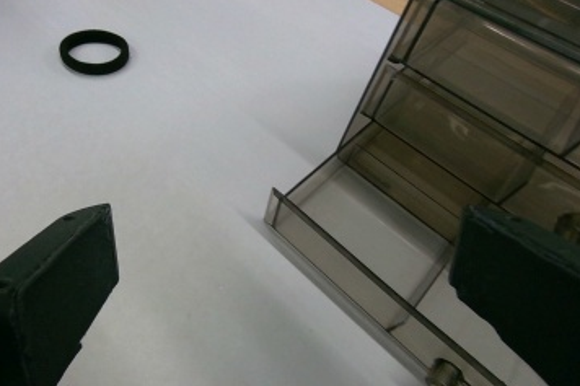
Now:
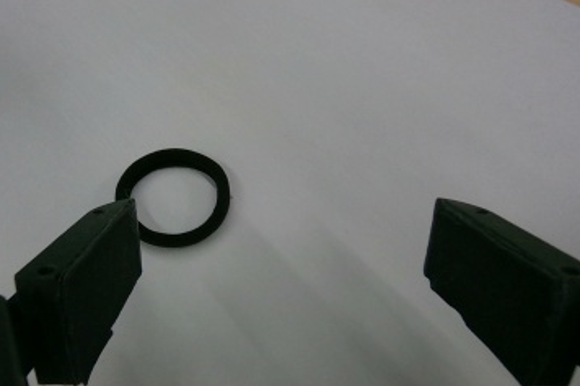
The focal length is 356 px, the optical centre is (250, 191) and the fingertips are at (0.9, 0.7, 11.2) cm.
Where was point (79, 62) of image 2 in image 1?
out of view
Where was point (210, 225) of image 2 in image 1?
[115, 65]
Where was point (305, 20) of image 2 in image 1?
out of view
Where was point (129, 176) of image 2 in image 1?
[67, 44]
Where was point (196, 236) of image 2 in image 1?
[104, 68]
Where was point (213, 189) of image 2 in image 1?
[118, 50]
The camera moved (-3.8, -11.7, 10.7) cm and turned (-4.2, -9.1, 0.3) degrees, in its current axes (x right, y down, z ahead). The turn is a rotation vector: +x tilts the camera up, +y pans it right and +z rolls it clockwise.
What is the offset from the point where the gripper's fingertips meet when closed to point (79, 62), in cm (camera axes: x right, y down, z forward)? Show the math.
In image 1: out of view, so can't triangulate
Depth by eye: about 19.2 cm
Right of the camera = (x - centre x) * depth / focal length = (79 - 250) * 19.2 / 356 = -9.2 cm
Down from the camera = (y - centre y) * depth / focal length = (62 - 191) * 19.2 / 356 = -7.0 cm
Offset = (right, down, depth) - fingertips = (-9.2, -7.0, 19.2) - (0.9, 0.7, 11.2) = (-10.1, -7.7, 8.0) cm
Between the fingers? no
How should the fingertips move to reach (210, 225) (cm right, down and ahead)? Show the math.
In image 1: (115, 65)
Lens distortion: small
With the camera's turn undone = (115, 65) rotated by (4.2, 9.1, -0.3) degrees = (173, 42)
Parallax in y = 42 - 225 = -183 px
Pixels from centre = 42 - 191 = -149 px
Depth = (focal length * move down - pixels from centre * move ahead) / parallax = (356 * (-11.7) - (-149) * 10.7) / (-183) = (-4165.2 - (-1594.3)) / (-183) = -2570.9 / (-183) = 14.0 cm
Right of the camera = (x - centre x) * depth / focal length = (210 - 250) * 14.0 / 356 = -1.6 cm
Down from the camera = (y - centre y) * depth / focal length = (225 - 191) * 14.0 / 356 = 1.3 cm
Offset = (right, down, depth) - fingertips = (-1.6, 1.3, 14.0) - (0.9, 0.7, 11.2) = (-2.5, 0.6, 2.8) cm
Between the fingers? no
